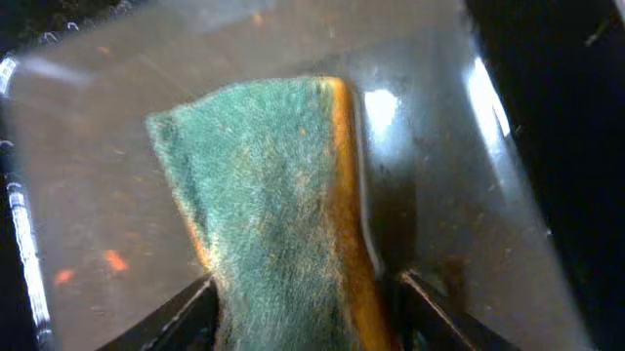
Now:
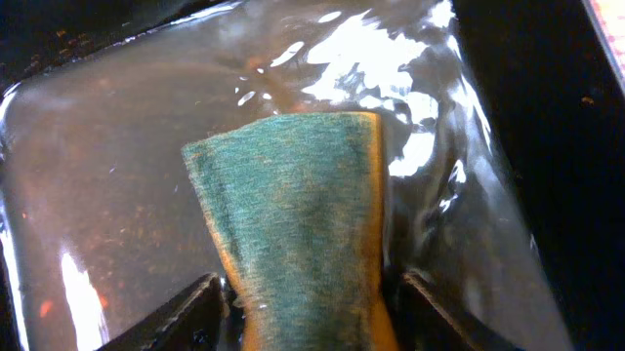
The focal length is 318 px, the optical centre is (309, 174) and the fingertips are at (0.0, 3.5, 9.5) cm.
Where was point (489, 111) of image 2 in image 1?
[491, 66]
